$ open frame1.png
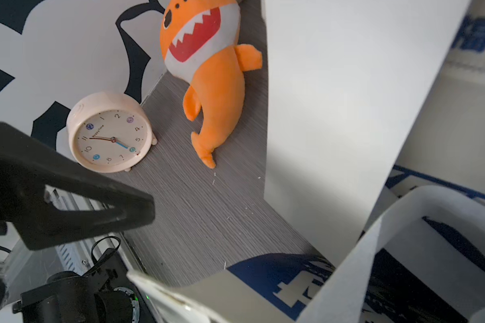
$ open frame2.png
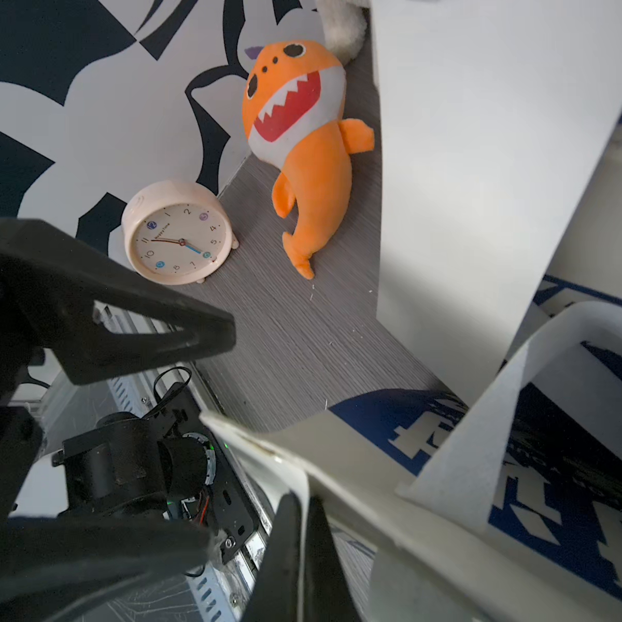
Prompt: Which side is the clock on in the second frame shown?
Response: left

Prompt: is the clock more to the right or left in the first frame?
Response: left

